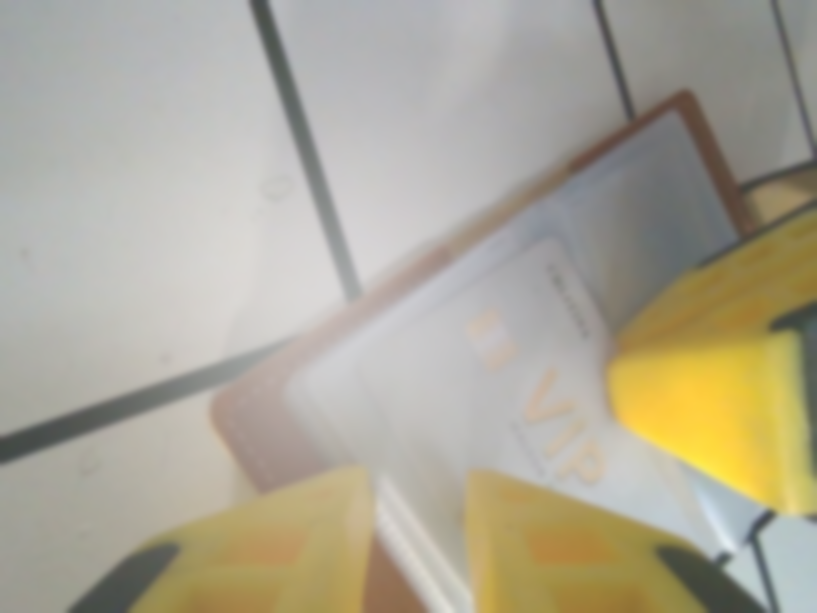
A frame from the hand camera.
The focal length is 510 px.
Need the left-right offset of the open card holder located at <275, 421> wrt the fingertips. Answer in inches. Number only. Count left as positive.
1.0

